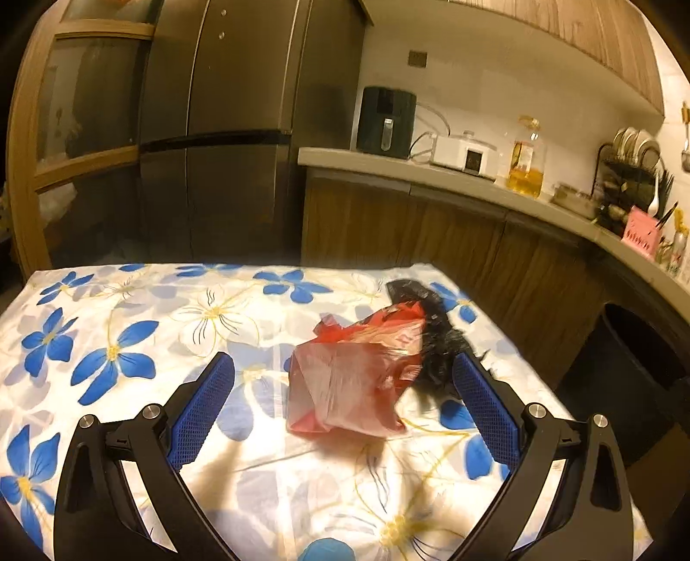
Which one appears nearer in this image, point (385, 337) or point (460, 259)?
point (385, 337)

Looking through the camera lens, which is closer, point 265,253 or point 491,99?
point 265,253

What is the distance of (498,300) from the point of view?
75.8 centimetres

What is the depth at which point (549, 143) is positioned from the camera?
2.858 ft

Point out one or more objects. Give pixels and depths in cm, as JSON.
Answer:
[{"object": "floral tablecloth", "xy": [128, 328], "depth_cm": 19.6}, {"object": "crumpled black plastic bag", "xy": [431, 332], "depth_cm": 18.7}, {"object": "crumpled red plastic bag", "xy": [357, 370], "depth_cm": 12.1}, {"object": "dark fridge", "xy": [215, 129], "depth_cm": 62.9}]

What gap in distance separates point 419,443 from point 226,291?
0.25m

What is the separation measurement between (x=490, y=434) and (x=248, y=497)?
0.419 ft

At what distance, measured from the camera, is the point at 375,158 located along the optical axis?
0.68 metres

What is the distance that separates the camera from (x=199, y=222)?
79.1cm

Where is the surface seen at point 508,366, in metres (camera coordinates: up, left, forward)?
(-0.094, -0.184, 0.246)

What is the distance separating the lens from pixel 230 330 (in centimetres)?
22.6

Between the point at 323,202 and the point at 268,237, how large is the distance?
200 millimetres

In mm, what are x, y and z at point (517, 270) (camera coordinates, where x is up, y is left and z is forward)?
(36, -539, 697)

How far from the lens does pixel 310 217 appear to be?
82.6cm

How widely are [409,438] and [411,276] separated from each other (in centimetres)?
29.3

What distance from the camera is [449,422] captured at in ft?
0.55

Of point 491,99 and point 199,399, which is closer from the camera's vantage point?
point 199,399

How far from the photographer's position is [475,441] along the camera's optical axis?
15.4 centimetres
